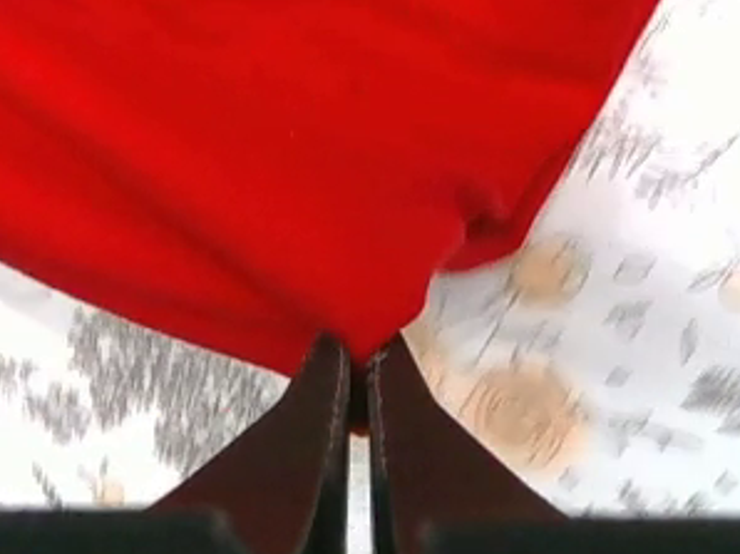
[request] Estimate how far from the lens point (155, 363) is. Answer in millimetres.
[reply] 283 millimetres
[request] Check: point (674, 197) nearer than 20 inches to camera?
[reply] yes
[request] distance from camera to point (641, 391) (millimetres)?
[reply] 242 millimetres
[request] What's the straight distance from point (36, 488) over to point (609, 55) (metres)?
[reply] 0.211 metres
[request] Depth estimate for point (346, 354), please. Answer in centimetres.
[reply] 13.0 centimetres
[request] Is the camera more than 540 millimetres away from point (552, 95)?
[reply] no
